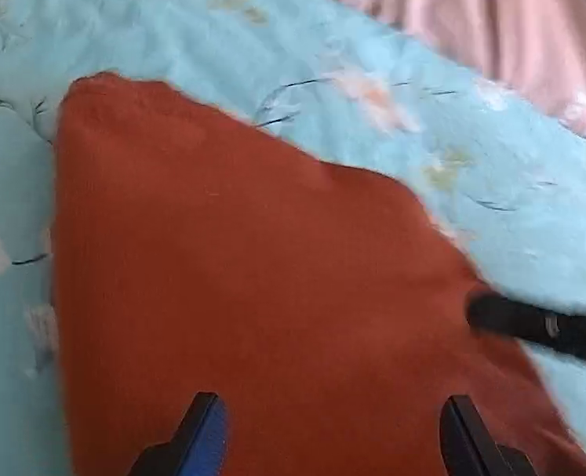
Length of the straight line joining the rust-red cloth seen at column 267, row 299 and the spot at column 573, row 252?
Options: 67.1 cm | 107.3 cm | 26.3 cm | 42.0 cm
42.0 cm
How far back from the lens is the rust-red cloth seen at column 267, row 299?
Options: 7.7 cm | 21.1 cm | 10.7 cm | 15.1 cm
21.1 cm
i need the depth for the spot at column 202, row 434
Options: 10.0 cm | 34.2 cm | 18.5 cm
10.0 cm
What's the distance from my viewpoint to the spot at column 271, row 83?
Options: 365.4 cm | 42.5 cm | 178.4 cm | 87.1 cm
42.5 cm
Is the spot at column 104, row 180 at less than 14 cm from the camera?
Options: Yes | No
No
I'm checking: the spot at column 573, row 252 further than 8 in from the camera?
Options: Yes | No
Yes
